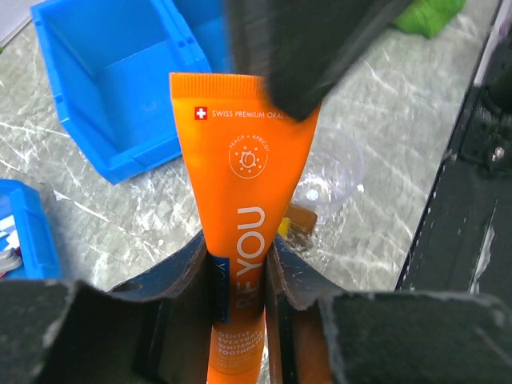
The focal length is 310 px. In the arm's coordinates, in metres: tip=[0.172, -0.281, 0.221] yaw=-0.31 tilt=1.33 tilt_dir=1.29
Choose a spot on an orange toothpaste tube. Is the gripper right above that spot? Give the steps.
Orange toothpaste tube: pixel (246, 151)
Going straight down, the gripper lands at: (242, 231)
Gap right in the picture: about 0.010 m
Gap up in the picture: about 0.003 m
Picture right, in the arm's axes = (cos(yaw), sin(yaw)) = (cos(-0.31), sin(-0.31)) = (0.952, -0.305)
Picture up, in the arm's axes = (-sin(yaw), cos(yaw)) = (0.305, 0.952)
Move = gap right * picture right + gap up * picture up = 0.010 * (0.952, -0.305) + 0.003 * (0.305, 0.952) = (0.010, 0.000) m
New position = tip + move = (0.172, -0.281) + (0.010, 0.000) = (0.182, -0.281) m
Distance to move = sqrt(0.010^2 + 0.000^2) = 0.010 m
Lined up (within 0.02 m)? 0.010 < 0.02, so yes
